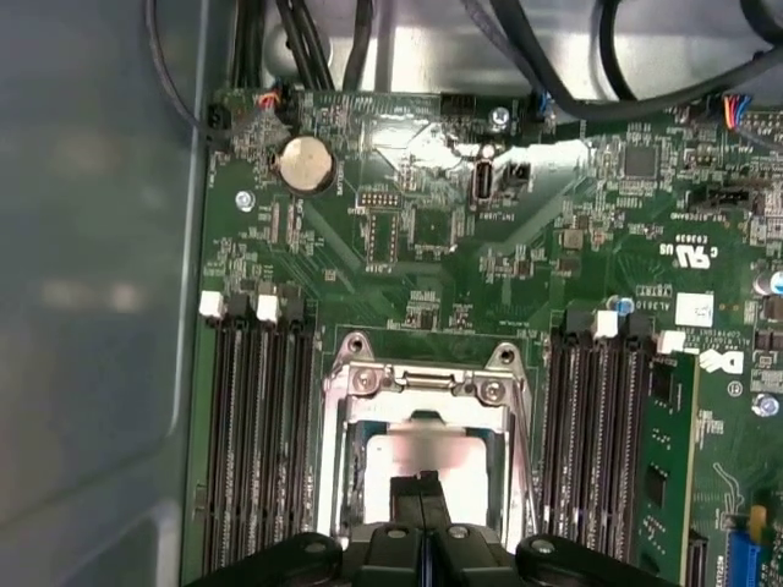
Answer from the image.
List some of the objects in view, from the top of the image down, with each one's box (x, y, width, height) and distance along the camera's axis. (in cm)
black cable: [341, 0, 32, 92], 19.8 cm
black cable: [598, 0, 38, 100], 18.2 cm
black cable: [491, 0, 292, 121], 16.6 cm
black cable: [291, 0, 44, 90], 19.4 cm
black cable: [276, 0, 42, 89], 19.5 cm
black cable: [144, 0, 112, 142], 14.6 cm
black cable: [245, 0, 19, 88], 20.2 cm
green circuit board: [182, 93, 601, 493], 18.1 cm
black memory slot: [232, 324, 31, 236], 18.1 cm
black memory slot: [203, 325, 33, 249], 18.1 cm
black memory slot: [540, 330, 28, 203], 17.5 cm
black memory slot: [288, 331, 24, 202], 18.1 cm
black memory slot: [259, 333, 29, 215], 18.2 cm
black memory slot: [566, 335, 29, 207], 17.3 cm
black memory slot: [593, 340, 27, 214], 17.2 cm
blue connector: [727, 531, 35, 56], 16.5 cm

